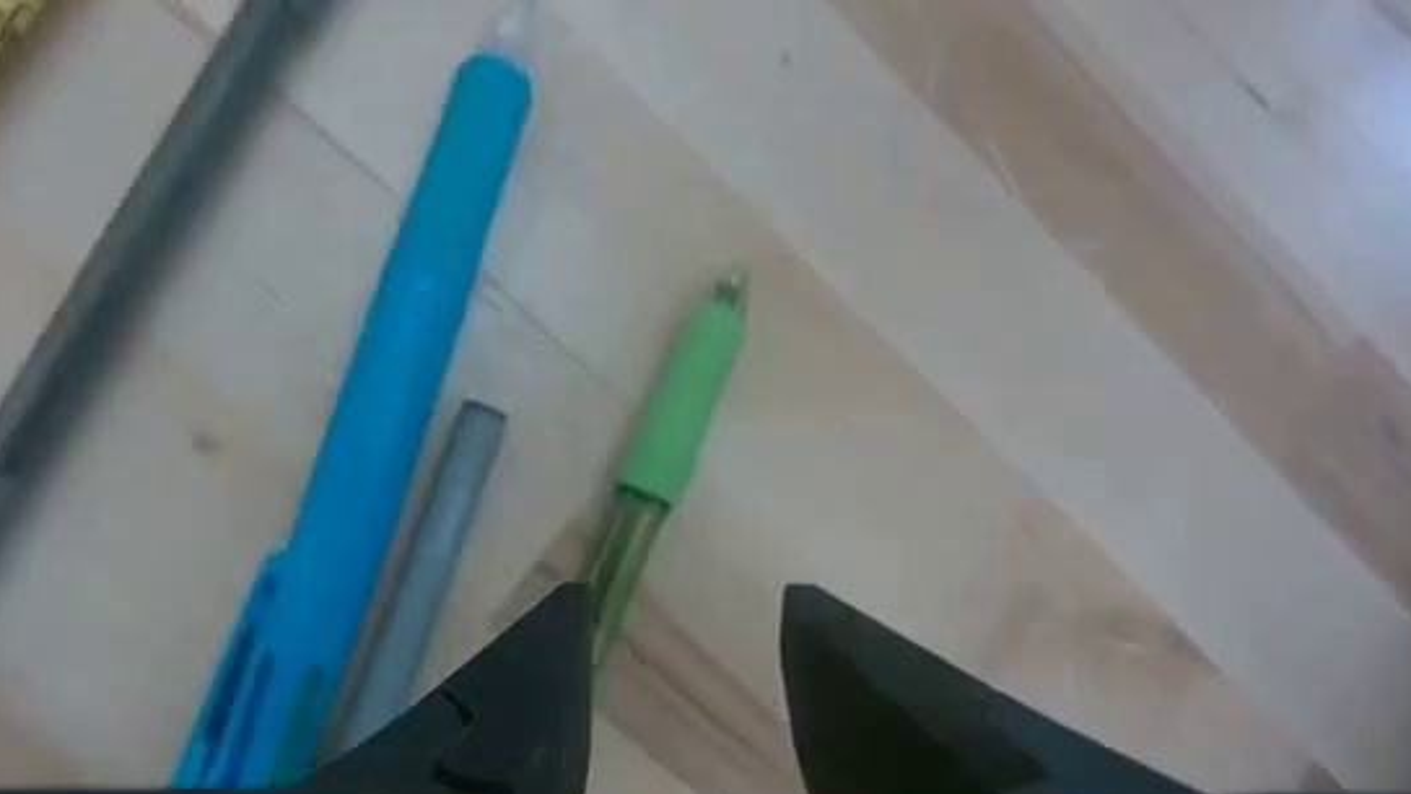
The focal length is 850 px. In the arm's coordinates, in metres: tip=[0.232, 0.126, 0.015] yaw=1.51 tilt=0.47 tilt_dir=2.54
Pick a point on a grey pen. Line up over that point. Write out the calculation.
Grey pen: pixel (89, 364)
Where the gripper would land: (625, 591)
Offset right in the image ≈ -0.082 m
Offset up in the image ≈ 0.034 m
Image right, in the arm's axes = (cos(yaw), sin(yaw)) = (cos(1.51), sin(1.51)) = (0.061, 0.998)
Image up, in the arm's axes = (-sin(yaw), cos(yaw)) = (-0.998, 0.061)
Move = offset right × image right + offset up × image up = -0.082 × (0.061, 0.998) + 0.034 × (-0.998, 0.061) = (-0.039, -0.080) m
New position = tip + move = (0.232, 0.126) + (-0.039, -0.080) = (0.193, 0.046) m
Length of the move = √((-0.039)² + (-0.080)²) = 0.089 m
Lined up before moving (within 0.02 m)? 0.089 ≥ 0.02, so no
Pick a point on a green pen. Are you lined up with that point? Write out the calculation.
Green pen: pixel (673, 426)
Where the gripper would land: (625, 591)
Offset right in the image ≈ 0.007 m
Offset up in the image ≈ 0.027 m
Image right, in the arm's axes = (cos(yaw), sin(yaw)) = (cos(1.51), sin(1.51)) = (0.061, 0.998)
Image up, in the arm's axes = (-sin(yaw), cos(yaw)) = (-0.998, 0.061)
Move = offset right × image right + offset up × image up = 0.007 × (0.061, 0.998) + 0.027 × (-0.998, 0.061) = (-0.027, 0.009) m
New position = tip + move = (0.232, 0.126) + (-0.027, 0.009) = (0.205, 0.135) m
Length of the move = √((-0.027)² + 0.009²) = 0.028 m
Lined up (within 0.02 m)? 0.028 ≥ 0.02, so no
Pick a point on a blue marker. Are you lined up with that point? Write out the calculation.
Blue marker: pixel (385, 390)
Where the gripper would land: (625, 591)
Offset right in the image ≈ -0.040 m
Offset up in the image ≈ 0.031 m
Image right, in the arm's axes = (cos(yaw), sin(yaw)) = (cos(1.51), sin(1.51)) = (0.061, 0.998)
Image up, in the arm's axes = (-sin(yaw), cos(yaw)) = (-0.998, 0.061)
Move = offset right × image right + offset up × image up = -0.040 × (0.061, 0.998) + 0.031 × (-0.998, 0.061) = (-0.033, -0.038) m
New position = tip + move = (0.232, 0.126) + (-0.033, -0.038) = (0.199, 0.088) m
Length of the move = √((-0.033)² + (-0.038)²) = 0.050 m
Lined up (within 0.02 m)? 0.050 ≥ 0.02, so no
